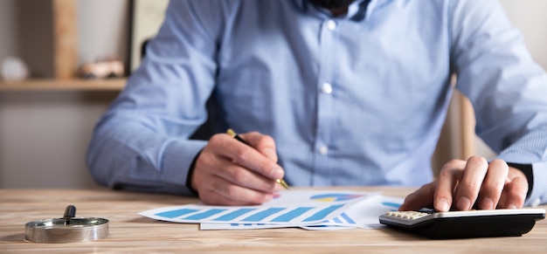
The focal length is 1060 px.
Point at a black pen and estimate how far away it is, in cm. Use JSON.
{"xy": [245, 142], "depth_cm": 143.2}
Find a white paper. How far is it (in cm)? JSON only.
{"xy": [267, 211], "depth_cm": 129.3}
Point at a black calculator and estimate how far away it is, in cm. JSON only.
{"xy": [465, 223], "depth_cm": 110.6}
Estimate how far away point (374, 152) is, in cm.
183.1
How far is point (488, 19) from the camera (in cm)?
181.9
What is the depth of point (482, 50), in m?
1.78
